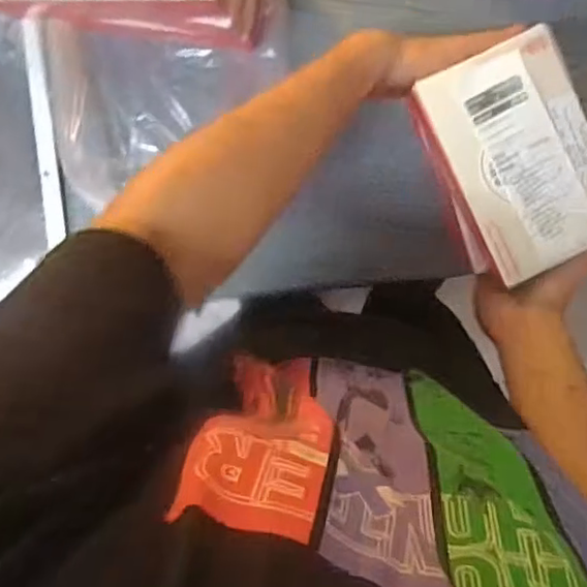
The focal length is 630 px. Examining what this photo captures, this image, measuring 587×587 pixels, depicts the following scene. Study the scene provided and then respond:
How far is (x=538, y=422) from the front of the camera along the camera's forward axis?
46.9 centimetres

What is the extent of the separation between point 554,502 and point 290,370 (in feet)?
0.553

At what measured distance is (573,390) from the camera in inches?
18.27

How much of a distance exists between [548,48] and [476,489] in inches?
12.61

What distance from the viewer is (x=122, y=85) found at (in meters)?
0.630

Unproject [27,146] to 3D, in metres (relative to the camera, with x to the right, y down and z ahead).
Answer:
(-0.264, -0.153, 0.668)

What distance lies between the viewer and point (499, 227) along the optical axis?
1.537 feet

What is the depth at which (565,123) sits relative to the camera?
17.68 inches

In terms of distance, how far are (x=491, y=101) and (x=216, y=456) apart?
0.331m

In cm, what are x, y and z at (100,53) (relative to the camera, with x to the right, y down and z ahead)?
(-18.0, -23.2, 61.1)

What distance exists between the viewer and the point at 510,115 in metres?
0.448

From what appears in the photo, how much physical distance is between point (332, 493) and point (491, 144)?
0.305 metres

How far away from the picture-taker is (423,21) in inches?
25.26

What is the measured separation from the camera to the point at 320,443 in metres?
0.282

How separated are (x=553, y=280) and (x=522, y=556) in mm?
270

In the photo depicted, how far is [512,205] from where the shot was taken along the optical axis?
46.1cm

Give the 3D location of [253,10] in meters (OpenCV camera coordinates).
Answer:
(-0.037, -0.283, 0.612)
